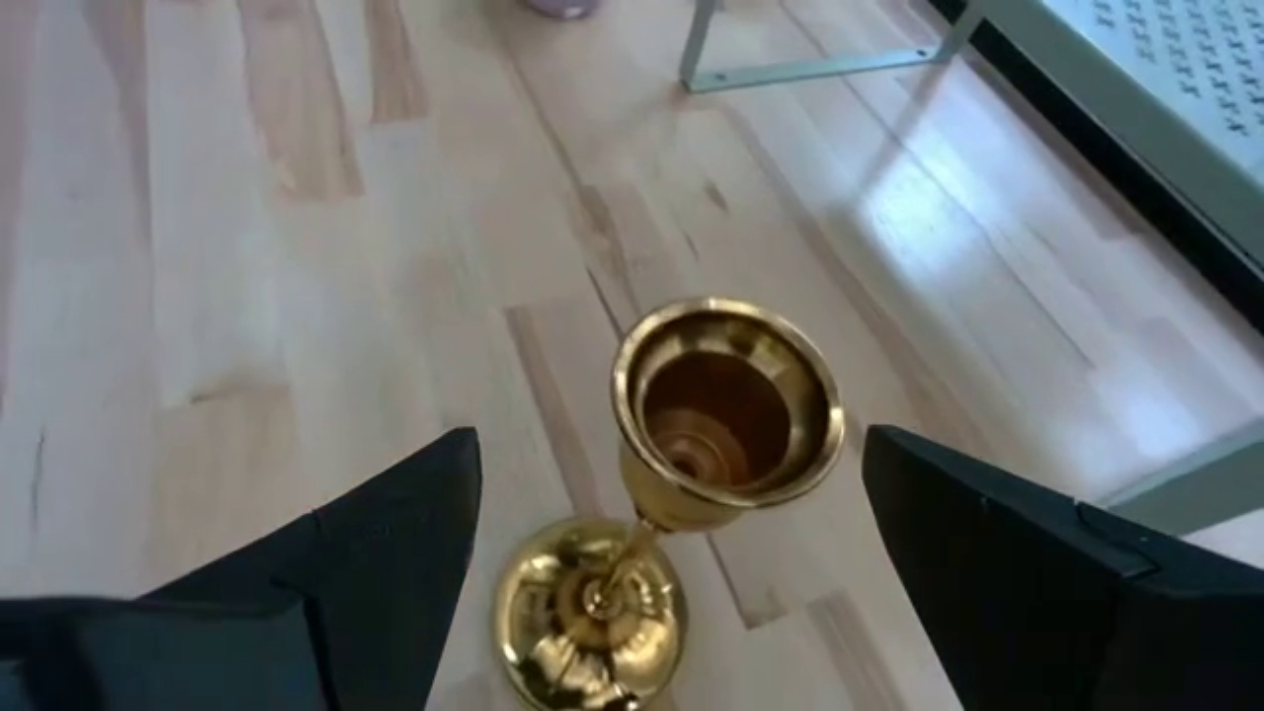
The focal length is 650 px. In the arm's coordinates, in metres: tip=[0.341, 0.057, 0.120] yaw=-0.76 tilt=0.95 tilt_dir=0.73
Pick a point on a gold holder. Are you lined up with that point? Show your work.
Gold holder: at (573, 623)
Going straight down, the gripper lands at: (619, 613)
Gap right in the picture ≈ -0.015 m
Gap up in the picture ≈ -0.003 m
Picture right, in the arm's axes = (cos(yaw), sin(yaw)) = (cos(-0.76), sin(-0.76)) = (0.725, -0.689)
Picture up, in the arm's axes = (-sin(yaw), cos(yaw)) = (0.689, 0.725)
Move = gap right × picture right + gap up × picture up = -0.015 × (0.725, -0.689) + (-0.003) × (0.689, 0.725) = (-0.013, 0.008) m
Goal = tip + move = (0.341, 0.057) + (-0.013, 0.008) = (0.328, 0.065) m
Distance to move = √((-0.013)² + 0.008²) = 0.015 m
Lined up (within 0.02 m)? 0.015 < 0.02, so yes
